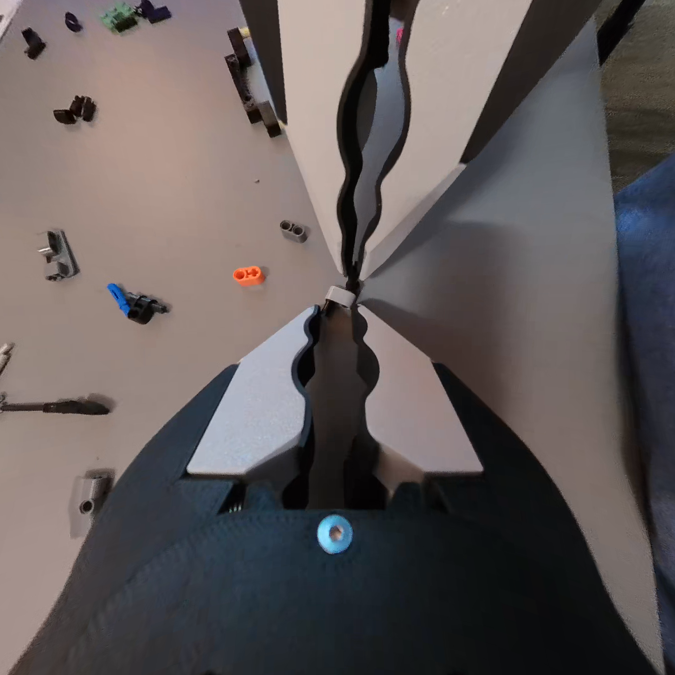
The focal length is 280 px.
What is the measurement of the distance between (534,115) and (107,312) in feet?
0.93

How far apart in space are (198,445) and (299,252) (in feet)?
0.40

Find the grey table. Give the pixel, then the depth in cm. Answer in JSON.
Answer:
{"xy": [164, 190], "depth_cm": 17.9}

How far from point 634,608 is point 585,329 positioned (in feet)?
0.40

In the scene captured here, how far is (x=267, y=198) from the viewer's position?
0.17 m

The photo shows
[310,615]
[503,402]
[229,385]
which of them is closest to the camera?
[310,615]

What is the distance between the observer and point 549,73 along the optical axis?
18.3cm

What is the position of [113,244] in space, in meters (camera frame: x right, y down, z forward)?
(-0.136, -0.057, 0.173)

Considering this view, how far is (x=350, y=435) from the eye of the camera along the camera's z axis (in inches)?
5.56

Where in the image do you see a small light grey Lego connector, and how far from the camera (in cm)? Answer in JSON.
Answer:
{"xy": [340, 295], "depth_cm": 14.9}

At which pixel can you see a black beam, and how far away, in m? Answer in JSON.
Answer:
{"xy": [237, 76], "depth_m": 0.186}

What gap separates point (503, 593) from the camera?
0.140 ft

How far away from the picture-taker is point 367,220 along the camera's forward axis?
167 millimetres

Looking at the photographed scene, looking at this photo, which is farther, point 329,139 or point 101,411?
point 101,411

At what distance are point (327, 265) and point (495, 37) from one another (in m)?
0.11

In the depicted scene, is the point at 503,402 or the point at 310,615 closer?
the point at 310,615

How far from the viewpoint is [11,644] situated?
12.9 cm

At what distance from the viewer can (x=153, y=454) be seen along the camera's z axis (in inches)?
2.61

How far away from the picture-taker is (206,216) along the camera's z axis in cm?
17.4

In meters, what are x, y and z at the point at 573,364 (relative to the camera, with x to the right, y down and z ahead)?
(0.119, 0.014, 0.143)
